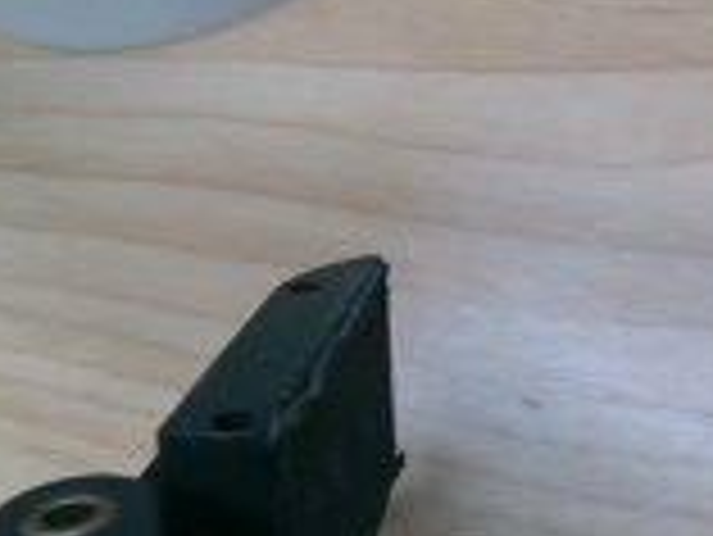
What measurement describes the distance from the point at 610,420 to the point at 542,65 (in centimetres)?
5.3

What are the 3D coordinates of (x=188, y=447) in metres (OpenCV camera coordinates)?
(-0.011, 0.012, 0.068)

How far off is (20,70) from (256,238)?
0.050 m

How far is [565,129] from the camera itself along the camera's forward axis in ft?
0.426

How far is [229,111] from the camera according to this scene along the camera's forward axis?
0.145 metres

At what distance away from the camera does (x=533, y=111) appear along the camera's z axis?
13.3cm

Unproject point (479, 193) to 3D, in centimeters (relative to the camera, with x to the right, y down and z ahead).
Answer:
(1.6, -1.0, 12.8)

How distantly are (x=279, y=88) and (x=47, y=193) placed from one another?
34 mm

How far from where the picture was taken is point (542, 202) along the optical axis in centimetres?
12.5

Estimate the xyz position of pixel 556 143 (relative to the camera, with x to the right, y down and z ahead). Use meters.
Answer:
(0.027, -0.017, 0.129)

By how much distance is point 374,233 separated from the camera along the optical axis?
0.129m

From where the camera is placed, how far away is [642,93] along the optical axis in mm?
130

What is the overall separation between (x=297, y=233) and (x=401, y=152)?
0.018 metres

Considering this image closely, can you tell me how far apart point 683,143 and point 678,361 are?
0.031 m

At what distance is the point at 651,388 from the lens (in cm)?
10.9

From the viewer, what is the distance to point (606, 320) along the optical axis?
0.376ft

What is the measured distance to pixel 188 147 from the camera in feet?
0.471

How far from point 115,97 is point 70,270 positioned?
2.8cm
